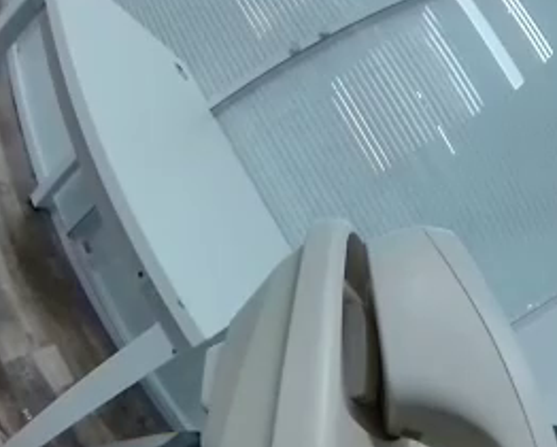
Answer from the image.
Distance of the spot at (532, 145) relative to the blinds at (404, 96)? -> 0.443 meters
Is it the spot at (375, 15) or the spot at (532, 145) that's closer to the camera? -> The spot at (532, 145)
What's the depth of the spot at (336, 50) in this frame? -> 0.999 meters
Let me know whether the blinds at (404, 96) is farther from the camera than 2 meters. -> No
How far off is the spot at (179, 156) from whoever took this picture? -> 0.664 meters
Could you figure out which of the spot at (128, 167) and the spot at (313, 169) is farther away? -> The spot at (313, 169)
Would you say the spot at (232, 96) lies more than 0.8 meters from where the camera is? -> Yes
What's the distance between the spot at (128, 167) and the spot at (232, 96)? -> 0.688 meters
